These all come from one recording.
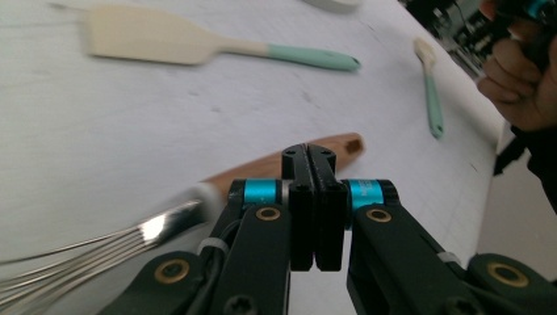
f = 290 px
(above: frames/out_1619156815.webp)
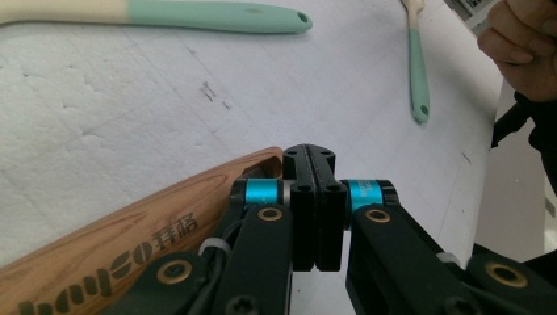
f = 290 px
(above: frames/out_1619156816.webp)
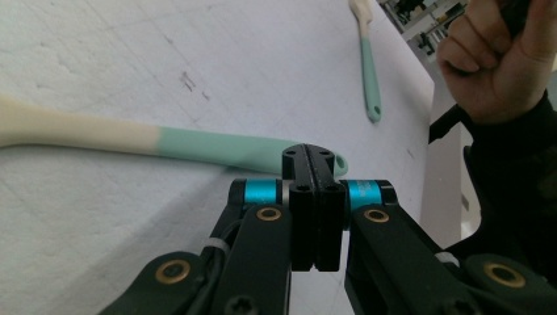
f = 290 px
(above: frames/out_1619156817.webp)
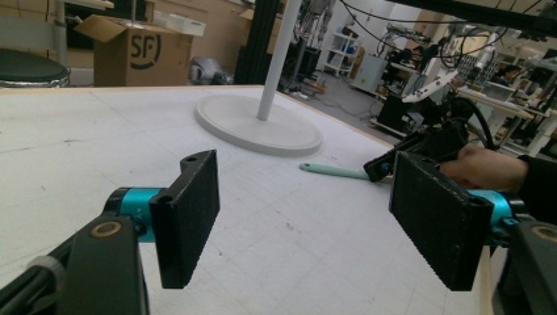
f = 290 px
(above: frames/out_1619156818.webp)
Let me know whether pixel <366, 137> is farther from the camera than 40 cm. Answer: Yes.
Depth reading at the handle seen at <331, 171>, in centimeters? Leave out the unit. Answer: 38.2
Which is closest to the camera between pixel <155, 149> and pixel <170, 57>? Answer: pixel <155, 149>
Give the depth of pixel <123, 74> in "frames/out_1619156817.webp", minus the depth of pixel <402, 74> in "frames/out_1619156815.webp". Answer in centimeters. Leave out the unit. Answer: -21.2
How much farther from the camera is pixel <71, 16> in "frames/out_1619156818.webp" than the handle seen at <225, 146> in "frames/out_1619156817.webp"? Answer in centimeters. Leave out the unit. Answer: 175.3
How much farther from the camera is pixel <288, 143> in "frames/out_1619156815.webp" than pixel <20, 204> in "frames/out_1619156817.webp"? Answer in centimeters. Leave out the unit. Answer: 9.7
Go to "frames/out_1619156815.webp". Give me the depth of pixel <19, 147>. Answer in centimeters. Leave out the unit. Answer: 10.0
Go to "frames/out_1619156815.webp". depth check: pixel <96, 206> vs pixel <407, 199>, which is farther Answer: pixel <407, 199>
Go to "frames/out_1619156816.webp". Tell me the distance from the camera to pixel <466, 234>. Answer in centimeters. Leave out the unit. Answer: 17.6
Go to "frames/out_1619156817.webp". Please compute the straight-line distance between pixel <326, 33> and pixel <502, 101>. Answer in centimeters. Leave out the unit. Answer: 16.2
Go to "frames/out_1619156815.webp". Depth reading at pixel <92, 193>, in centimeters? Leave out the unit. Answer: 10.4
